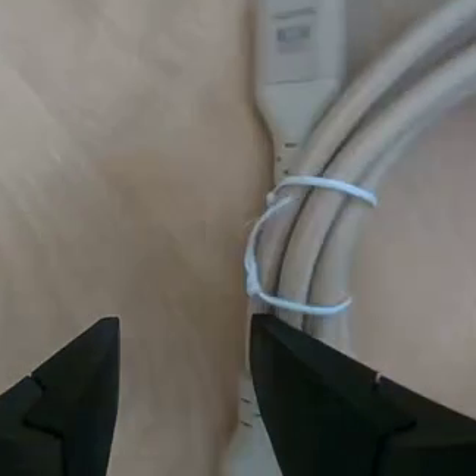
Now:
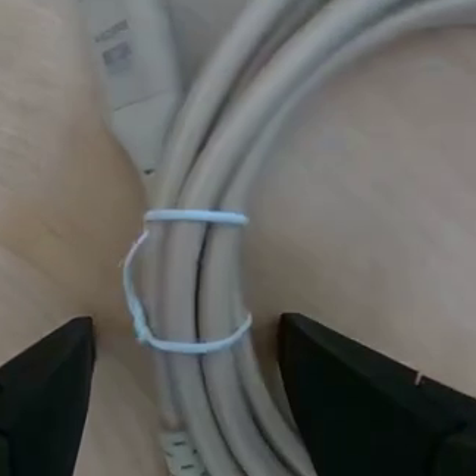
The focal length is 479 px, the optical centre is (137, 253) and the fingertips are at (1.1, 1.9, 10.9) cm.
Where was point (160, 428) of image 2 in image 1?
[242, 370]
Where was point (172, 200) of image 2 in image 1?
[318, 171]
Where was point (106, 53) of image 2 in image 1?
[281, 31]
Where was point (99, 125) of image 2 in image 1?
[241, 94]
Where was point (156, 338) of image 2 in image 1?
[265, 293]
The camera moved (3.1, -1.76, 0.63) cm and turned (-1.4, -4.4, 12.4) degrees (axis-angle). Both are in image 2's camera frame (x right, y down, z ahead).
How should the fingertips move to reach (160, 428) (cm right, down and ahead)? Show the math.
Same point in image 1: (242, 370)
Lens distortion: small
Without the rotation = (242, 370) rotated by (1.4, 4.4, -12.4) degrees = (302, 331)
Disparity in x = 302 - 160 = 142 px
Pixels from centre = 302 - 137 = 165 px
Depth = (focal length * move right - pixels from centre * move ahead) / disparity = (479 * 3.1 - 165 * 0.63) / 142 = (1484.9 - 103.95) / 142 = 1380.95 / 142 = 9.7 cm
Right of the camera = (x - centre x) * depth / focal length = (160 - 137) * 9.7 / 479 = 0.5 cm
Down from the camera = (y - centre y) * depth / focal length = (428 - 253) * 9.7 / 479 = 3.5 cm
Offset = (right, down, depth) - fingertips = (0.5, 3.5, 9.7) - (1.1, 1.9, 10.9) = (-0.6, 1.6, -1.2) cm
Between the fingers? maybe
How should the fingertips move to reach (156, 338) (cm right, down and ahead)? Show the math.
Same point in image 1: (265, 293)
Lens distortion: small
Without the rotation = (265, 293) rotated by (1.4, 4.4, -12.4) degrees = (309, 249)
Disparity in x = 309 - 156 = 153 px
Pixels from centre = 309 - 137 = 172 px
Depth = (focal length * move right - pixels from centre * move ahead) / disparity = (479 * 3.1 - 172 * 0.63) / 153 = (1484.9 - 108.36) / 153 = 1376.54 / 153 = 9.0 cm
Right of the camera = (x - centre x) * depth / focal length = (156 - 137) * 9.0 / 479 = 0.4 cm
Down from the camera = (y - centre y) * depth / focal length = (338 - 253) * 9.0 / 479 = 1.6 cm
Offset = (right, down, depth) - fingertips = (0.4, 1.6, 9.0) - (1.1, 1.9, 10.9) = (-0.7, -0.3, -1.9) cm
Between the fingers? yes
